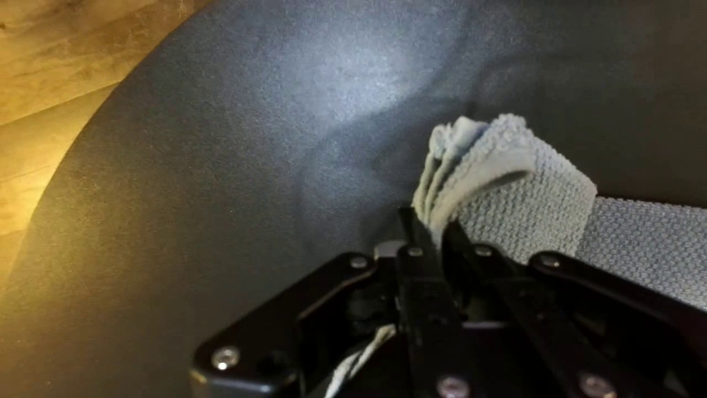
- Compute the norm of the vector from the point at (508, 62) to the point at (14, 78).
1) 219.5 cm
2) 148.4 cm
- 2
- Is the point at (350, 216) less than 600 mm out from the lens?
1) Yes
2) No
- 1
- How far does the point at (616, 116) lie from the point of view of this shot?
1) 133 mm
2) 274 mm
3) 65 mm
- 2
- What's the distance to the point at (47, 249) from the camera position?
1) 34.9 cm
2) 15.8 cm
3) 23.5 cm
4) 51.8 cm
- 1
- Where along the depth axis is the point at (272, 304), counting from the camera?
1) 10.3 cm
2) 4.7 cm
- 1
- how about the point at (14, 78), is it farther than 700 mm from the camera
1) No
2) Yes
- 2
